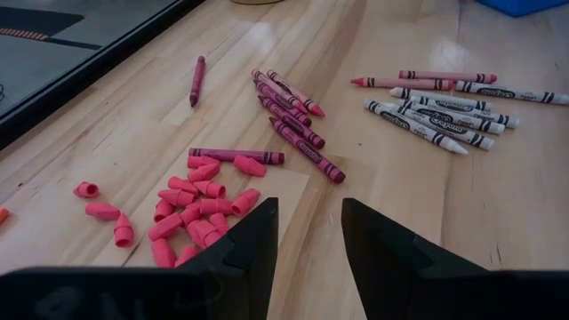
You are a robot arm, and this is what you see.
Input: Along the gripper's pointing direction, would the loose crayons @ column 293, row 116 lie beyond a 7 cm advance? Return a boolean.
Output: True
